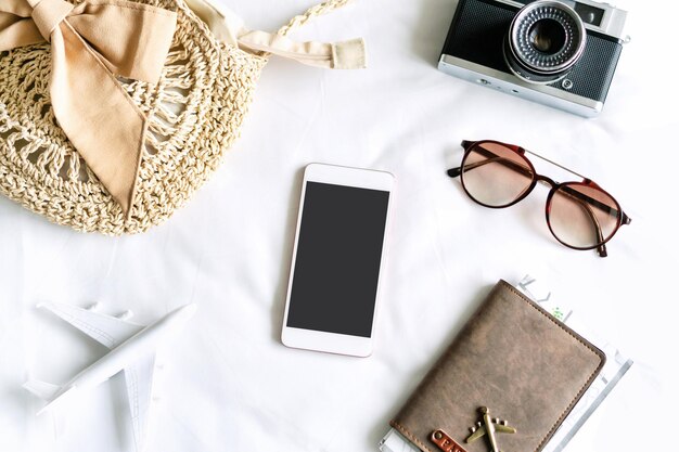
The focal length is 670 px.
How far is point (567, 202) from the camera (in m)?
0.650
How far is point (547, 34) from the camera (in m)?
0.612
